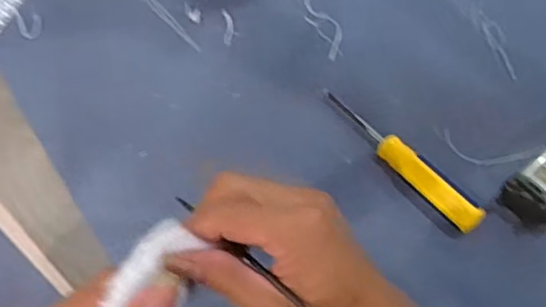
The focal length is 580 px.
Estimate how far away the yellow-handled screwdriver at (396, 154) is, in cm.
54.7
